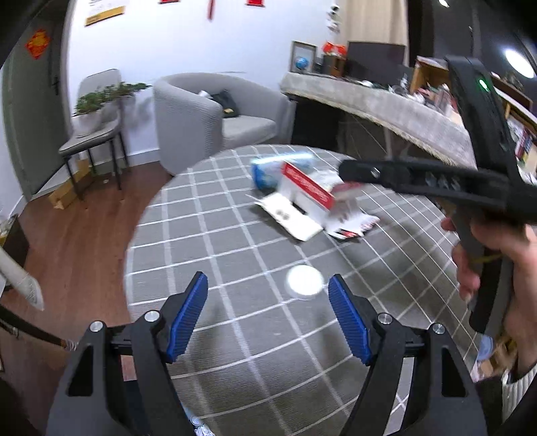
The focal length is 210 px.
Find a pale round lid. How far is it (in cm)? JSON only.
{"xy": [304, 282], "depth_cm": 16.3}
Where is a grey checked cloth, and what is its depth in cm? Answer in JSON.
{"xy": [267, 362], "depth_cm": 11.7}
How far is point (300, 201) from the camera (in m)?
0.235
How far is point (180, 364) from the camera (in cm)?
10.7
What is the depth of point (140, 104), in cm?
110.7
